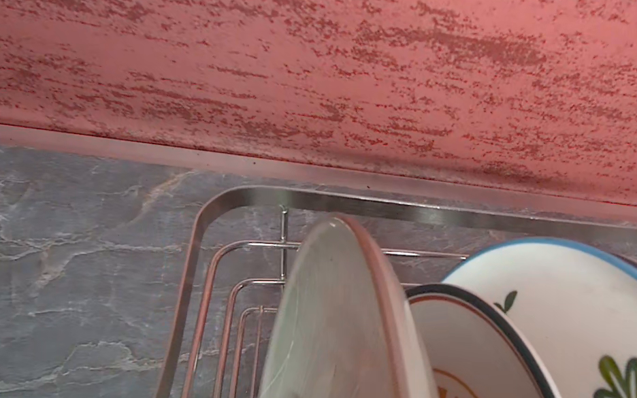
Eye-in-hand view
How far from the camera would you say pixel (90,324) is?
The camera sees pixel (90,324) at a depth of 305mm.

How much farther from the viewer is pixel (29,128) than pixel (580,255)?
Taking pixel (580,255) as the reference, pixel (29,128) is farther away by 238mm.

Estimate the distance between the camera and pixel (128,311).
Seen from the camera, pixel (128,311) lies at a depth of 310mm.

Depth reading at pixel (99,15)?
The estimated depth of pixel (99,15) from the camera is 321mm.

